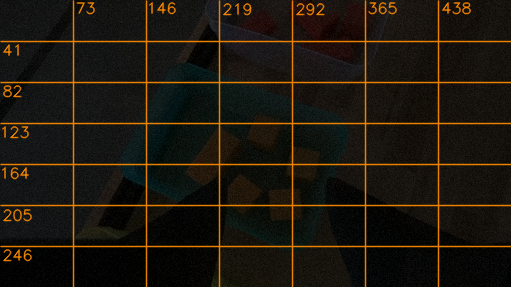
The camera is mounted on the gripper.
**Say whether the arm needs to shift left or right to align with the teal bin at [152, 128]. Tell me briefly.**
Left.

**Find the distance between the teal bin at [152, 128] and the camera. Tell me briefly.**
Roughly 26.1 cm from the viewpoint.

